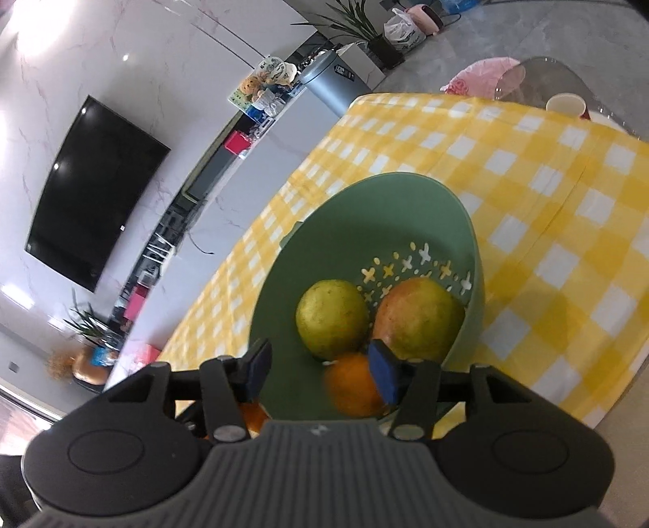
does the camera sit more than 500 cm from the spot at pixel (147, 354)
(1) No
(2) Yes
(1)
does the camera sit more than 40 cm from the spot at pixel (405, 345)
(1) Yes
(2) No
(2)
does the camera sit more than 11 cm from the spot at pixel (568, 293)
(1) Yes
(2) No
(1)
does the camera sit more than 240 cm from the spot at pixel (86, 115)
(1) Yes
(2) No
(2)
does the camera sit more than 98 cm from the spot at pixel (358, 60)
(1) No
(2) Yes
(2)
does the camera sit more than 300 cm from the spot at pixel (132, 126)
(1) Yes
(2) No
(2)
